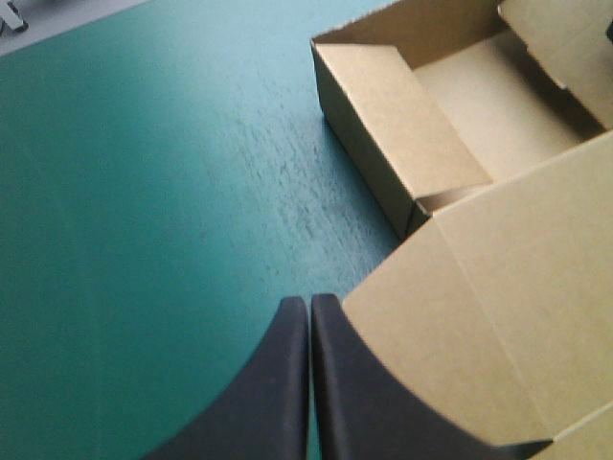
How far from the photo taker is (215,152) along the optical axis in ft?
1.732

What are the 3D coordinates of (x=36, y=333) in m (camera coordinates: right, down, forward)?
(-0.255, 0.122, 0.459)

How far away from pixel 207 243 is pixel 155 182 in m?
0.100

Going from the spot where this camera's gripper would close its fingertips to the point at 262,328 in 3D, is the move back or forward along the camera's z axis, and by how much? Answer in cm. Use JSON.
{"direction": "forward", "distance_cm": 31.5}

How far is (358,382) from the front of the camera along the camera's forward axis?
0.077 metres

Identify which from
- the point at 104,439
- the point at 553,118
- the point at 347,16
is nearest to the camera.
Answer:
the point at 104,439

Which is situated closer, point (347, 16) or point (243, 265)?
point (243, 265)

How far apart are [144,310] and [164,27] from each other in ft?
1.236

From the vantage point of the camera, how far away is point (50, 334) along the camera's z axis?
45.7 cm

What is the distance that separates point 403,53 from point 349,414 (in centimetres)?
48.9

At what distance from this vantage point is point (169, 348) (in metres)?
0.437

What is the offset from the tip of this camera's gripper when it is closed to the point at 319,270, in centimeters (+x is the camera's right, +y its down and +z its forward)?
(1.4, 3.0, 33.2)

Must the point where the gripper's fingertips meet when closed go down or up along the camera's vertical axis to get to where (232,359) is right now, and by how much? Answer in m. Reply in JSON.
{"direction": "down", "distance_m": 0.106}

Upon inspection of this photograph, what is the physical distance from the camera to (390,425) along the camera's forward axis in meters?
0.065

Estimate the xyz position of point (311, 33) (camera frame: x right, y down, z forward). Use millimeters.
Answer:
(11, -215, 591)

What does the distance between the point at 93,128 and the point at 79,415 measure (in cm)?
31.5

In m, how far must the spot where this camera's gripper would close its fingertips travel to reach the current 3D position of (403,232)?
0.324

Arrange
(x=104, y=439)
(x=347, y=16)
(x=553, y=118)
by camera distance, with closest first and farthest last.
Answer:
1. (x=104, y=439)
2. (x=553, y=118)
3. (x=347, y=16)

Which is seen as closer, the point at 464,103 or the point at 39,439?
the point at 39,439

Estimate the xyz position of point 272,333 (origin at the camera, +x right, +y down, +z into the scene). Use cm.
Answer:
(-0.6, 2.6, 9.6)

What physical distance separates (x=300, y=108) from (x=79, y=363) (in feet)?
1.123

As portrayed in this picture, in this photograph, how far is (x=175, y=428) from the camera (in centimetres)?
40.6

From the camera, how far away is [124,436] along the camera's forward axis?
40.9 centimetres

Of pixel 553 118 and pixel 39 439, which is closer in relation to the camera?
pixel 39 439

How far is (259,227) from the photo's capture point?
0.480 meters

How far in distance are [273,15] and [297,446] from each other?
0.617m

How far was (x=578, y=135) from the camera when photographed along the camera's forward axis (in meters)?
0.479
